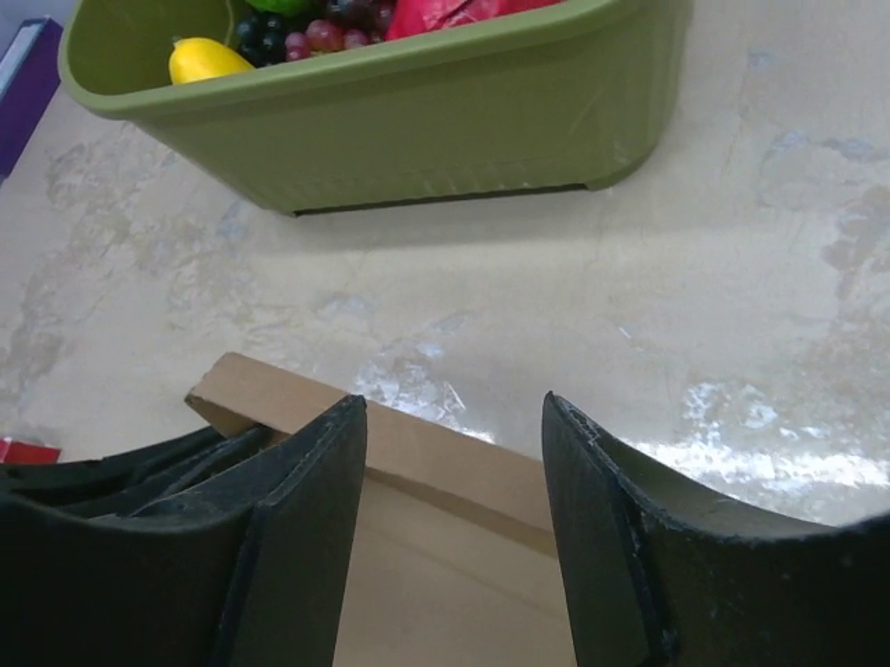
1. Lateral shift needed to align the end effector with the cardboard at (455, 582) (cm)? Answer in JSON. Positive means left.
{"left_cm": -0.1}
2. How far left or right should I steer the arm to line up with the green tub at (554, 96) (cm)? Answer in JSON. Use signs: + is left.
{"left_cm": -5.0}
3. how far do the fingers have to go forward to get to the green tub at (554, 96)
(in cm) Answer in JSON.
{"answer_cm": 18.7}
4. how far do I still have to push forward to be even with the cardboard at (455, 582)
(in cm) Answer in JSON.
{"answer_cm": 1.4}
